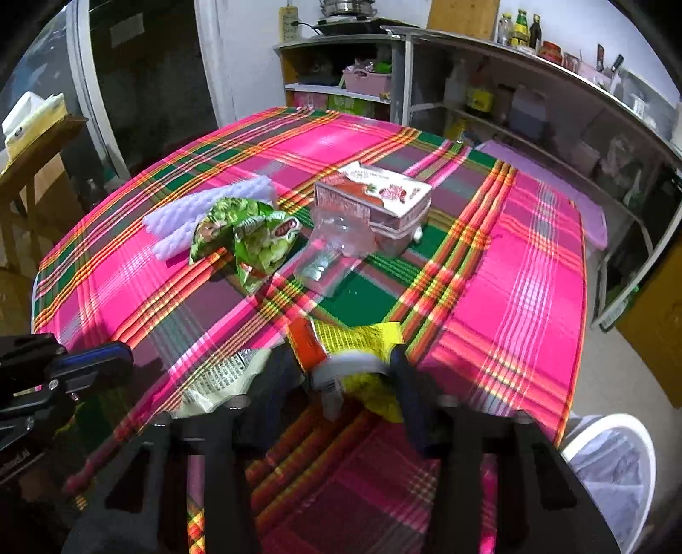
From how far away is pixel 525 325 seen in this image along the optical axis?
0.136m

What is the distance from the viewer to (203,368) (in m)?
0.130

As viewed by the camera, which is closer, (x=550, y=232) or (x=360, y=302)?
(x=360, y=302)

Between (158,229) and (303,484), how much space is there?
19.6 cm

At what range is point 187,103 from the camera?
2015 millimetres

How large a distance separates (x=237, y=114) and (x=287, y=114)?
944 millimetres

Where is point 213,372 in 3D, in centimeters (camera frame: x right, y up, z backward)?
(-6.3, -4.3, -11.6)

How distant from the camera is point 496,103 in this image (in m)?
0.721

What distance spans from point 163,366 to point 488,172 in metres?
0.361

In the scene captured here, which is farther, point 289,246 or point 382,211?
point 289,246

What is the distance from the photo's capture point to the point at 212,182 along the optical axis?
26.1 cm

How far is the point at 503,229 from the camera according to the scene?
190mm

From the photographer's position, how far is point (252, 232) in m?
0.145

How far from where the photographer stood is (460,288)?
0.512 feet

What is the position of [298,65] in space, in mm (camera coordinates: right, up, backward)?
(-210, 1146, -992)

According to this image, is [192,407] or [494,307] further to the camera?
[494,307]

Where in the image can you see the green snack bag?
(251, 238)

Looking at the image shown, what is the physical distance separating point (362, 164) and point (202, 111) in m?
3.145
